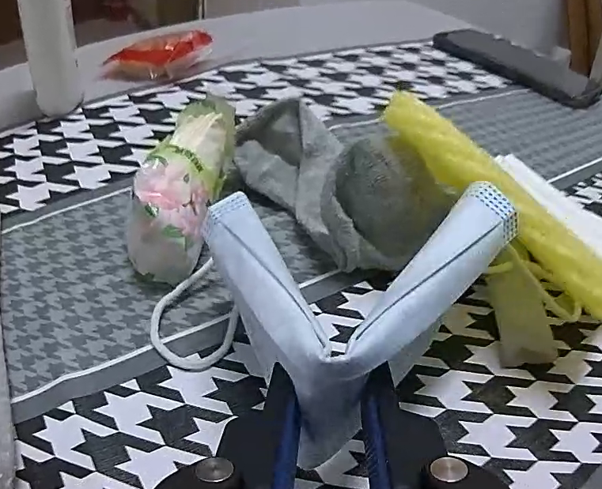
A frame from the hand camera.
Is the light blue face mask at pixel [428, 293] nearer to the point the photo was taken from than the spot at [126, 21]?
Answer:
yes
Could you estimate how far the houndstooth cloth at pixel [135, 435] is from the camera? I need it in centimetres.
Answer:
Maybe 14.3 centimetres.
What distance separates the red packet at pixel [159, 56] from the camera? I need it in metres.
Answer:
Roughly 0.346 metres from the viewpoint.
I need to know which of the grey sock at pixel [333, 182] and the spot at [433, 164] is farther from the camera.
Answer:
The grey sock at pixel [333, 182] sits farther back.
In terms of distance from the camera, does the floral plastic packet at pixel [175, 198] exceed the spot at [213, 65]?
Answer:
no
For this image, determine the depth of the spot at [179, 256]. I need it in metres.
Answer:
I'd estimate 0.182 metres.
